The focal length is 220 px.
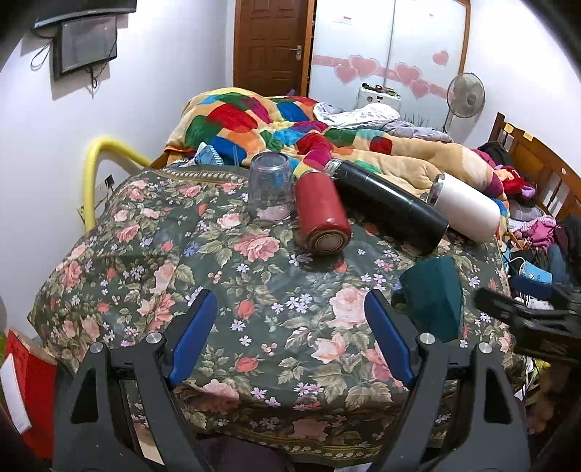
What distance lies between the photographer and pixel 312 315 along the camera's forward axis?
230 mm

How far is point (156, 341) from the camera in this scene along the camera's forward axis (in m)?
0.070

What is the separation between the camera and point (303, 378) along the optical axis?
7.19 inches

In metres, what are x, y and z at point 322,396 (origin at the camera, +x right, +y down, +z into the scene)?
(0.030, 0.155, 0.170)

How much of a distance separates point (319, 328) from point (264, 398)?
0.306ft

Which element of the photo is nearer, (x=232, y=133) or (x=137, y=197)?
(x=137, y=197)

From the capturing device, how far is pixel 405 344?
6.9 cm

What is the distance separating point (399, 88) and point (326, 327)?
2271mm

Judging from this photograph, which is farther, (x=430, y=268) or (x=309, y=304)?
(x=309, y=304)

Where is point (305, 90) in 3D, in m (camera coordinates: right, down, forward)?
(0.141, -1.351, 1.791)

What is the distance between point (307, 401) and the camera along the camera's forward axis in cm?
16.8

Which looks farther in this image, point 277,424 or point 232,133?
point 232,133

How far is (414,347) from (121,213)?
19.61 inches

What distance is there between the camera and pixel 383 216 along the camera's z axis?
0.304 metres

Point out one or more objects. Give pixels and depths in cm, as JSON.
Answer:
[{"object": "worktop", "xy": [153, 232], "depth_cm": 32.8}, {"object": "bed", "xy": [363, 145], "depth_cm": 73.6}, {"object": "white flask", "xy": [467, 211], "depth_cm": 28.0}, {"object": "teal cup", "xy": [434, 298], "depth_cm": 18.1}, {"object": "red flask", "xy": [320, 214], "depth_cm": 25.7}, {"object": "door", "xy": [271, 44], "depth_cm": 191.0}]

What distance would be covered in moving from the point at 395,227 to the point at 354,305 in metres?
0.134

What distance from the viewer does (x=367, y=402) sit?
16.5 centimetres

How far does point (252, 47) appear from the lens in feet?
6.383
